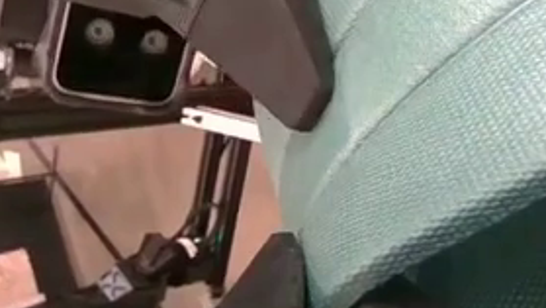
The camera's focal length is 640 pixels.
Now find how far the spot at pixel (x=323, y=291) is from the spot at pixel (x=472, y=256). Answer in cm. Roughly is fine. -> 5cm
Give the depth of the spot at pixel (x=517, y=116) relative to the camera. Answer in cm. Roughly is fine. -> 8cm
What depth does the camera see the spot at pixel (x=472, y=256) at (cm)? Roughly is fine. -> 13cm
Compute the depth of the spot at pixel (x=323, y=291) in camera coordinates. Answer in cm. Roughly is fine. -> 9cm
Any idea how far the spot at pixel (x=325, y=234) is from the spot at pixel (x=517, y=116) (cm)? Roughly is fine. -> 3cm
